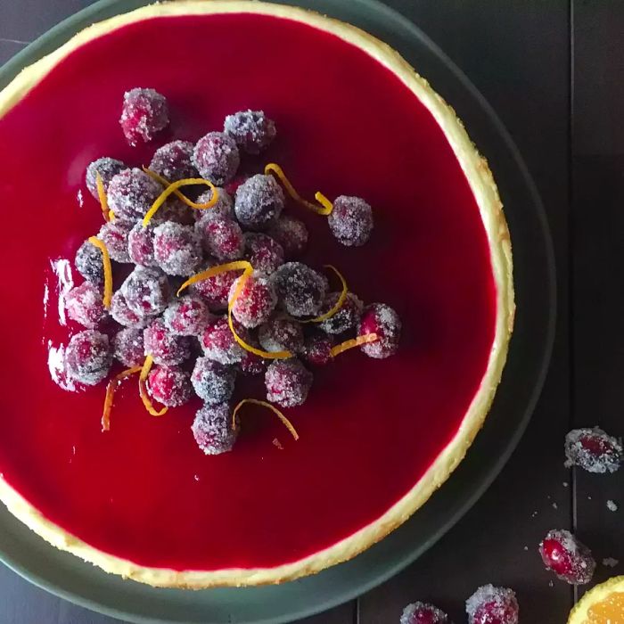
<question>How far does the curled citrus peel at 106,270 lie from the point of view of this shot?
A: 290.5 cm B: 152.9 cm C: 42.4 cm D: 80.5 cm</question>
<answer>C</answer>
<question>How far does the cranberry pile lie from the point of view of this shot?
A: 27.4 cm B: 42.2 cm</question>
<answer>B</answer>
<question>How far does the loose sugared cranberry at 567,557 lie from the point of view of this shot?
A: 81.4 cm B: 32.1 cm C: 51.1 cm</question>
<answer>C</answer>
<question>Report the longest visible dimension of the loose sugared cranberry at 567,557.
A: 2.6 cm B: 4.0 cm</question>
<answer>A</answer>
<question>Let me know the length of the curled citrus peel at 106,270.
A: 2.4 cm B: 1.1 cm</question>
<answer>A</answer>
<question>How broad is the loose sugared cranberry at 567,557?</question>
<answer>1.7 cm</answer>
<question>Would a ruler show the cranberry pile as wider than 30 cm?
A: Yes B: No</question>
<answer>B</answer>
